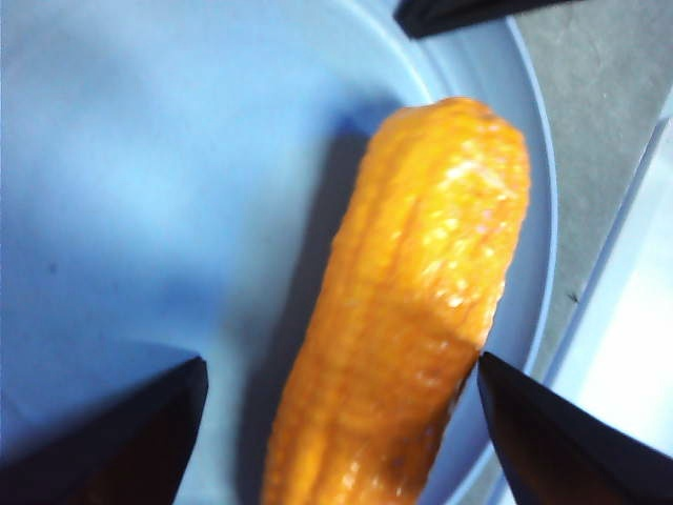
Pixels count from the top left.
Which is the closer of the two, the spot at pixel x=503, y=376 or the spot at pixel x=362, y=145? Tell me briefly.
the spot at pixel x=503, y=376
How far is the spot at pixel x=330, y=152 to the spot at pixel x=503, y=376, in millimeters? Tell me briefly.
Somewhere around 95 millimeters.
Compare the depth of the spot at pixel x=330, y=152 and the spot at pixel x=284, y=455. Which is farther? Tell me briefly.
Farther: the spot at pixel x=330, y=152
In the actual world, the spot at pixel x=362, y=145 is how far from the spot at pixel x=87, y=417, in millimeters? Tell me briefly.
About 119 millimeters, straight-line.
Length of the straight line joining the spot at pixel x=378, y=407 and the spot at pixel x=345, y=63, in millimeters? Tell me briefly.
The distance is about 117 millimeters.
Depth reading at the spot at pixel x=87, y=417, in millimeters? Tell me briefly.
It's 126 millimeters away.
